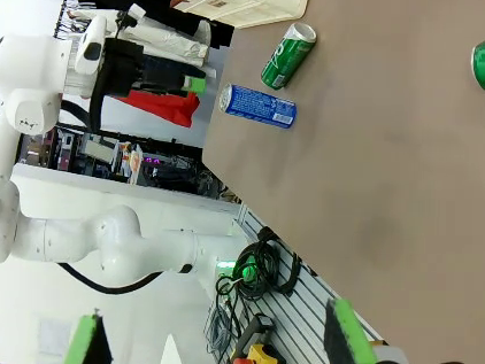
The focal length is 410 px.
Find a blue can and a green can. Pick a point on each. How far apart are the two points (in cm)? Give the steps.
Blue can: pixel (239, 100), depth ≈ 69.4 cm
Green can: pixel (300, 37), depth ≈ 68.7 cm
Gap across the image ≈ 15.8 cm
Depth gap = 69.4 - 68.7 = 0.7 cm
Total distance = √(gap across the image² + depth gap²) = √(15.8² + 0.7²) = 15.8 cm
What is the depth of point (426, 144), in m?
0.435
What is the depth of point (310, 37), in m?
0.718
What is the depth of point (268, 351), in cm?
90.6
